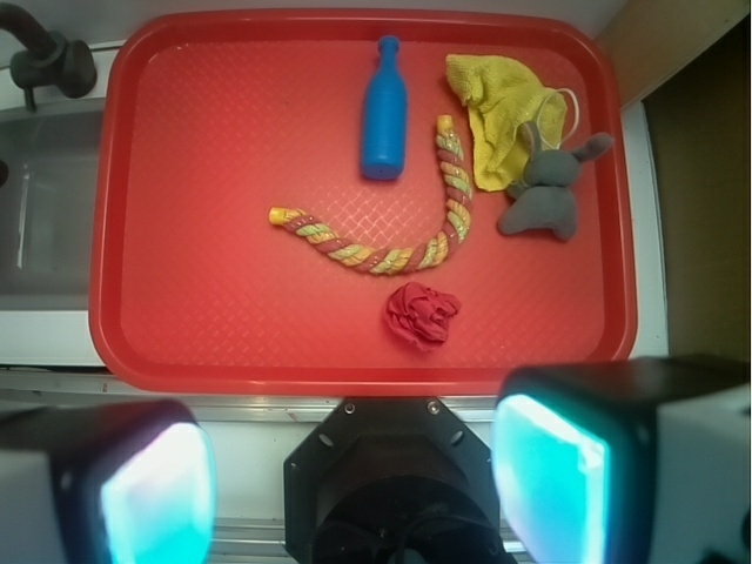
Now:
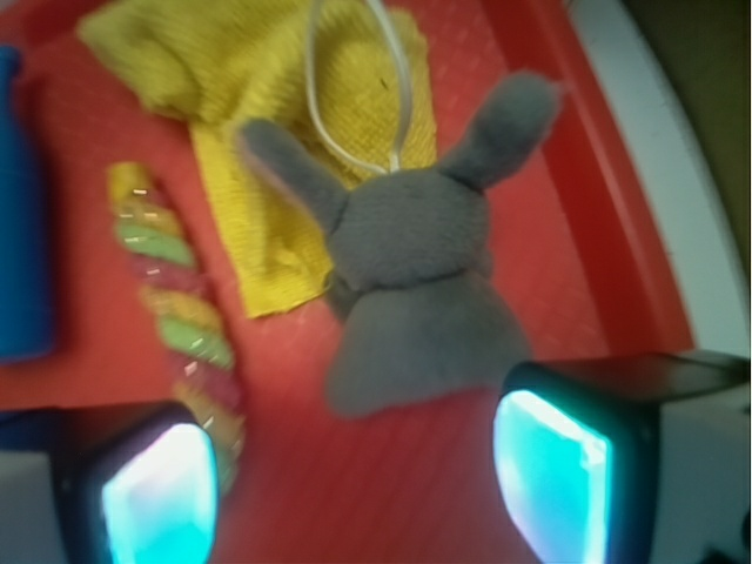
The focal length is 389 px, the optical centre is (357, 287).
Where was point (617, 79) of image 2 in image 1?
[630, 145]
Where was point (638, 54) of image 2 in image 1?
[644, 137]
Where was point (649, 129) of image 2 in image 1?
[638, 171]
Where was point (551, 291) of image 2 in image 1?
[579, 224]
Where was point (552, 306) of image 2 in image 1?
[579, 230]
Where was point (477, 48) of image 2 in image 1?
[574, 115]
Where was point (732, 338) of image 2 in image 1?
[654, 271]
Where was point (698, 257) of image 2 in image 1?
[645, 231]
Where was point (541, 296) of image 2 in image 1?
[575, 225]
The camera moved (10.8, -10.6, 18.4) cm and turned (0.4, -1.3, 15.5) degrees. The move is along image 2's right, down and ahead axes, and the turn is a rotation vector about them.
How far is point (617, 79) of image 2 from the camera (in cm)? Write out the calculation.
Match in image 1: (630, 145)
Lens distortion: too large to triangulate
Depth by eye ≈ 15.4 cm
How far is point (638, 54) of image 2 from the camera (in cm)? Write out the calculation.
Match in image 1: (644, 137)
Lens distortion: too large to triangulate
Depth by eye ≈ 15.5 cm
